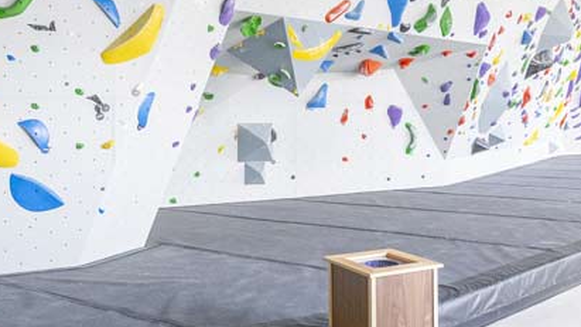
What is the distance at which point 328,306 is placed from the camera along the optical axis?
321 cm

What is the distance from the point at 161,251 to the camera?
4.84 meters

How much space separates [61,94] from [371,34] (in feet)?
11.7

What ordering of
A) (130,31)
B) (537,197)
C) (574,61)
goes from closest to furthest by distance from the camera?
(130,31) < (537,197) < (574,61)

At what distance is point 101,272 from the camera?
4223mm

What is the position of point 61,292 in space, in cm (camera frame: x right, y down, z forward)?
(-117, 65, 374)

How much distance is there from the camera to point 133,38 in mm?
4410

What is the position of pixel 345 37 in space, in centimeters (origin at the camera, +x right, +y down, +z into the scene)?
(52, -121, 688)

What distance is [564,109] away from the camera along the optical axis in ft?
42.0

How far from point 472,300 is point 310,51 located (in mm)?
3330

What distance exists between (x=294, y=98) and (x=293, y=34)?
155cm

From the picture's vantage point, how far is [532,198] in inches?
293

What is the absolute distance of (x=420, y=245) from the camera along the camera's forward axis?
4908 mm

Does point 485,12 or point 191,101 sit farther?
point 485,12

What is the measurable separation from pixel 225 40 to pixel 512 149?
21.1ft

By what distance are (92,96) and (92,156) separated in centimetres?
36

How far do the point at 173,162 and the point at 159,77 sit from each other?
0.63m

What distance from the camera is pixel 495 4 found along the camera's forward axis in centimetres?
831

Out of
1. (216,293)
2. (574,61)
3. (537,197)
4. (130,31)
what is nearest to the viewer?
(216,293)

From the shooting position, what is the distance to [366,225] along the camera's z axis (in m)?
5.91

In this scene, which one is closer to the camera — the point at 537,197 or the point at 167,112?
the point at 167,112

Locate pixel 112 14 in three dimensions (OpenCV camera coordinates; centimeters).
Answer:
(-109, -91, 432)

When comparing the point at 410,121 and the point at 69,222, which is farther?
the point at 410,121
